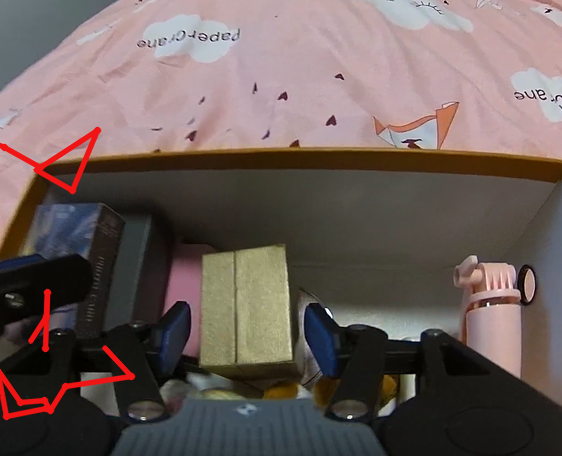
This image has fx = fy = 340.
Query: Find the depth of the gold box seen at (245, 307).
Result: 5.1 inches
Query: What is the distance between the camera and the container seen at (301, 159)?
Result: 5.6 inches
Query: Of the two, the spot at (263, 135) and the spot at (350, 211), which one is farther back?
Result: the spot at (263, 135)
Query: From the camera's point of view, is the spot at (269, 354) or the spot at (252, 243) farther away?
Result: the spot at (252, 243)
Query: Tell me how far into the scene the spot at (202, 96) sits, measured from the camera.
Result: 15.0 inches
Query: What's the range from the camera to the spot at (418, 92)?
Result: 12.2 inches
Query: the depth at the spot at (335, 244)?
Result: 7.9 inches
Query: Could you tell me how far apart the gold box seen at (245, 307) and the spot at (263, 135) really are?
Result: 8.0 inches
